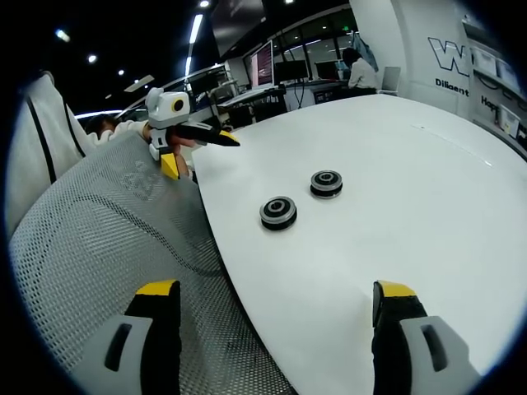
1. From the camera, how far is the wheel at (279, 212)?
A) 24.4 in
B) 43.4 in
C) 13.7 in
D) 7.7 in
D
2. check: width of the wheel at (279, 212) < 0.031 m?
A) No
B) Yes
A
